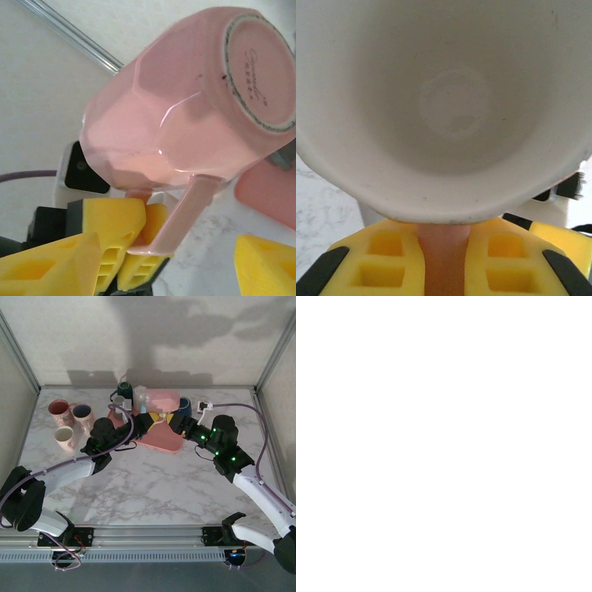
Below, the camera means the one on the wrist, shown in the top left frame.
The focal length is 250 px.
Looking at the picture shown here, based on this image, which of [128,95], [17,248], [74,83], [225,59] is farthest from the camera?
[74,83]

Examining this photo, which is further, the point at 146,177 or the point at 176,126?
the point at 146,177

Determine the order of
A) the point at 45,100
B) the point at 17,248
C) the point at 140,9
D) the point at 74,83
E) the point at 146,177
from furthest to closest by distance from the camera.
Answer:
1. the point at 74,83
2. the point at 45,100
3. the point at 140,9
4. the point at 17,248
5. the point at 146,177

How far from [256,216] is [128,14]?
0.55 meters

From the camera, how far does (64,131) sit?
74.9cm

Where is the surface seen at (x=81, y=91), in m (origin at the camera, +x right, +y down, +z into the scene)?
(-0.208, -0.175, 0.789)

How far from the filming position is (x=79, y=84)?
31.12 inches

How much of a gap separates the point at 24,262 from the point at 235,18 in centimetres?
9.8

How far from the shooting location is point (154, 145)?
0.325ft

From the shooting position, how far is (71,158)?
0.706 feet

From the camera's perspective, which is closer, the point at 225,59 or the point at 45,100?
the point at 225,59

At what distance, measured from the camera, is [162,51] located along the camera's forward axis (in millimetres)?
90

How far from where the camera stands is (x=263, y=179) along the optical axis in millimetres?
466

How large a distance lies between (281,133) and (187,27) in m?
0.05

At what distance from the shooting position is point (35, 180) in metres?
0.69

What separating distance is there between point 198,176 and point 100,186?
0.14 meters

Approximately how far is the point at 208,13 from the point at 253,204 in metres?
0.44

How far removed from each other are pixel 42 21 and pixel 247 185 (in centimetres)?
74.5

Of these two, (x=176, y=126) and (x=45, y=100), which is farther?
(x=45, y=100)

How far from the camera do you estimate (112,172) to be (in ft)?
0.46

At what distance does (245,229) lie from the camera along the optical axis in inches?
17.49

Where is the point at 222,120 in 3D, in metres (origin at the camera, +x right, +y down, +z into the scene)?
(0.022, -0.008, 0.073)

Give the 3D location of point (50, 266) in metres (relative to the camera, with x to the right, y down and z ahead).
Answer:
(-0.027, 0.034, 0.071)
